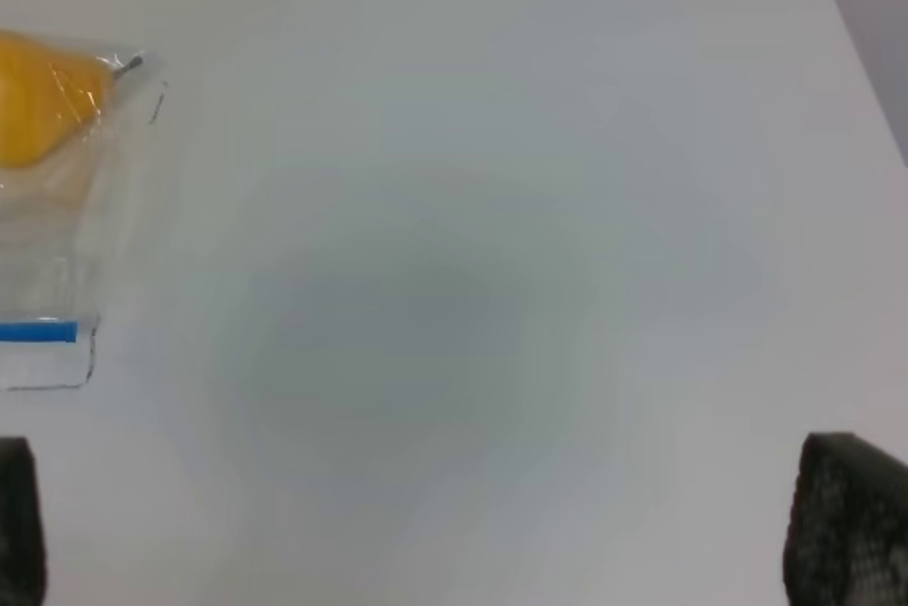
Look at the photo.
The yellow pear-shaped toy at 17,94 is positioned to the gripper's left.
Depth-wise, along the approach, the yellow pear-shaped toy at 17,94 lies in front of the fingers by 39.2 centimeters.
